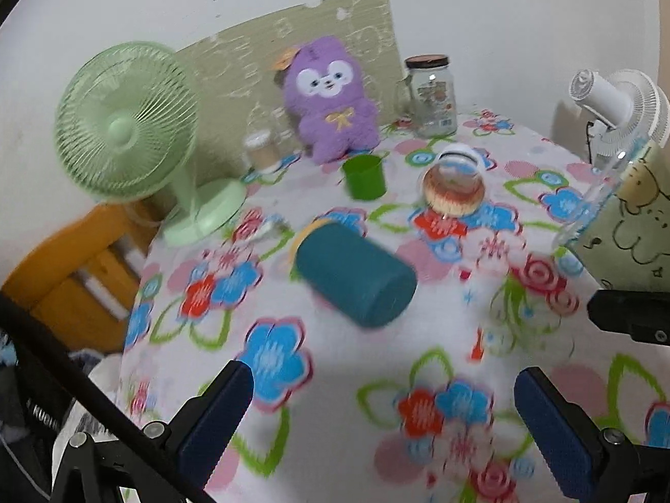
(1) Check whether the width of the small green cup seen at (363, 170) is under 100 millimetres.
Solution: Yep.
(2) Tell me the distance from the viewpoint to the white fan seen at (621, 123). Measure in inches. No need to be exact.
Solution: 21
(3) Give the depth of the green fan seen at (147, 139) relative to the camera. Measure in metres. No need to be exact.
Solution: 0.28
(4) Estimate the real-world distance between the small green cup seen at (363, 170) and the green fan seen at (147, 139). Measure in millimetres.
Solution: 286
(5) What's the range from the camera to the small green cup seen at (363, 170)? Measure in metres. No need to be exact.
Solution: 0.39
